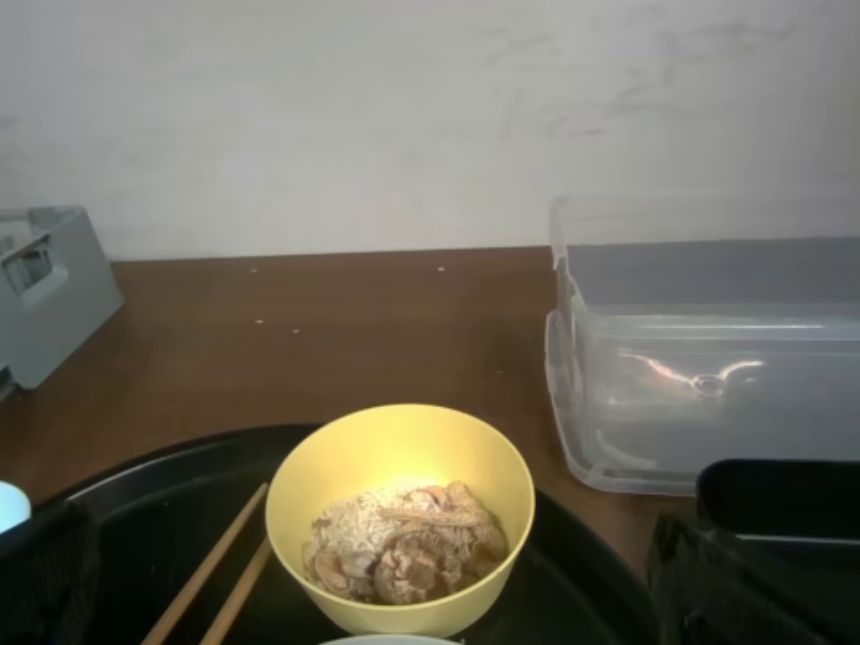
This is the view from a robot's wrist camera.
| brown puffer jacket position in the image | can't see any brown puffer jacket |
